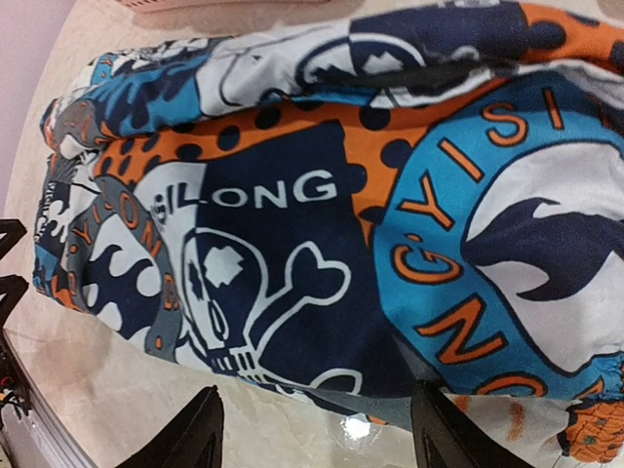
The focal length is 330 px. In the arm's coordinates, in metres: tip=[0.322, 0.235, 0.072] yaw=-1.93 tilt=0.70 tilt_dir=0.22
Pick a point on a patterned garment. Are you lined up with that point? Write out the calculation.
Patterned garment: pixel (332, 214)
Spot straight below the gripper: (320, 402)
Error right in the picture ≈ 0.000 m
Error up in the picture ≈ 0.062 m
Picture right, in the arm's axes = (cos(yaw), sin(yaw)) = (cos(-1.93), sin(-1.93)) = (-0.352, -0.936)
Picture up, in the arm's axes = (-sin(yaw), cos(yaw)) = (0.936, -0.352)
Move = error right × picture right + error up × picture up = 0.000 × (-0.352, -0.936) + 0.062 × (0.936, -0.352) = (0.058, -0.022) m
Goal = tip + move = (0.322, 0.235) + (0.058, -0.022) = (0.380, 0.213) m
Distance to move = √(0.058² + (-0.022)²) = 0.062 m
Lined up (within 0.02 m)? 0.062 ≥ 0.02, so no
